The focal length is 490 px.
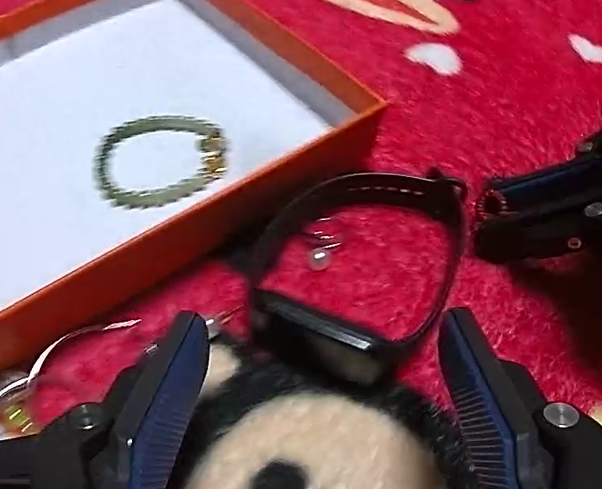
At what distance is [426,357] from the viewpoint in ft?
0.517

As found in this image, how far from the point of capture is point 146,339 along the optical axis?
0.159 metres

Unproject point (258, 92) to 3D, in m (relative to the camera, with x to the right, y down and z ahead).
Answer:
(-0.021, -0.073, 0.230)

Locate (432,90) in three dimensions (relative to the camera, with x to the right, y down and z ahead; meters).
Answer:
(0.070, -0.081, 0.245)

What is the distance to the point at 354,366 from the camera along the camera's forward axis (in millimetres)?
144

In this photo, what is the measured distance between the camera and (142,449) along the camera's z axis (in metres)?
0.078

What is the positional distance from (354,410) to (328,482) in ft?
0.081

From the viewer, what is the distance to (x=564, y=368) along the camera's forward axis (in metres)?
0.154

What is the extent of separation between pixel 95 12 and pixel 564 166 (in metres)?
0.271

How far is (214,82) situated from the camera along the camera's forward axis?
9.21 inches

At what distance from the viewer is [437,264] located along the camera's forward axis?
18.1 centimetres

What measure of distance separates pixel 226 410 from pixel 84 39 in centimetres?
22.8

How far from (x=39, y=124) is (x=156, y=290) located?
4.53 inches

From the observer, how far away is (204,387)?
15.0 cm

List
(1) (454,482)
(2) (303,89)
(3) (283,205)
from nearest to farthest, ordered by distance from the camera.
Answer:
1. (1) (454,482)
2. (3) (283,205)
3. (2) (303,89)

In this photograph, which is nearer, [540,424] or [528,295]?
[540,424]

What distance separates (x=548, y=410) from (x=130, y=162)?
18.3 centimetres

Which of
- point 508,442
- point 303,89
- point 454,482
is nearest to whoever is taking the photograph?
point 508,442

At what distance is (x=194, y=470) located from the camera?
0.443 ft

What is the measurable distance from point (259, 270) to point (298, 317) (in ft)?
0.102

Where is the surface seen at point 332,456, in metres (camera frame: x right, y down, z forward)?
(0.009, 0.064, 0.139)

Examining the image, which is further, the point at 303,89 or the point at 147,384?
the point at 303,89

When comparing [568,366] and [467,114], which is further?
[467,114]
